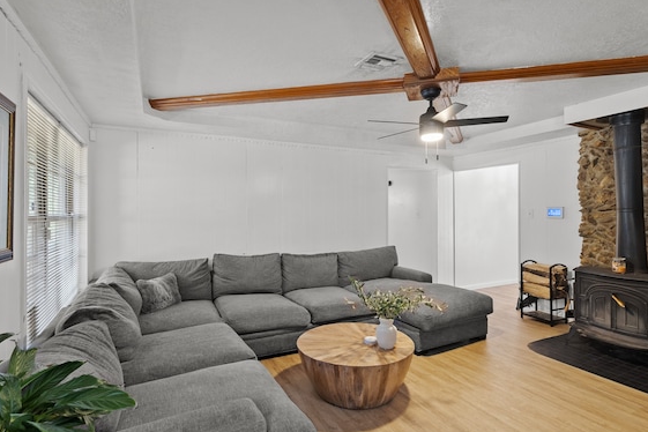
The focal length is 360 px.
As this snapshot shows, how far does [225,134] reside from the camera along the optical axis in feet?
14.6

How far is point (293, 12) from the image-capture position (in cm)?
198

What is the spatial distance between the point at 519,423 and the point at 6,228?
3.18 metres

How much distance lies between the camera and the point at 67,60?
228 centimetres

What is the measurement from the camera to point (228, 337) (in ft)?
8.89

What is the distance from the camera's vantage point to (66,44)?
205 cm

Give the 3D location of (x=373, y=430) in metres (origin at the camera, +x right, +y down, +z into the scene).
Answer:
(0.32, 1.39, 2.36)

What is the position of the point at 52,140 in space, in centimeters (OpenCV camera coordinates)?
(-201, -56, 265)

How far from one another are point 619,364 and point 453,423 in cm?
204

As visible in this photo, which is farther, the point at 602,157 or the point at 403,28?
the point at 602,157

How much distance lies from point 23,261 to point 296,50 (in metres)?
2.04

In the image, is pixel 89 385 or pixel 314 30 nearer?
pixel 89 385

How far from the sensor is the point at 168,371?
2235mm

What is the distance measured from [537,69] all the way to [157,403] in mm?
3284

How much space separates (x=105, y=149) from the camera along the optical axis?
3949 millimetres

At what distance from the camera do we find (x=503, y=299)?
226 inches

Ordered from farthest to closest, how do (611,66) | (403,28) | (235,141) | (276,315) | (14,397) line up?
1. (235,141)
2. (276,315)
3. (611,66)
4. (403,28)
5. (14,397)

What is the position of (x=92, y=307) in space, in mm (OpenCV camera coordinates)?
(-1381, 548, 2145)

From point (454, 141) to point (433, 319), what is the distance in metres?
2.90

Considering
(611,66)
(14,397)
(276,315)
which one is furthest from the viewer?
(276,315)

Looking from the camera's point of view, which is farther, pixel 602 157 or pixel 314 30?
pixel 602 157

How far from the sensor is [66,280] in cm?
315

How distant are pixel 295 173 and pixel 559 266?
3.61 meters
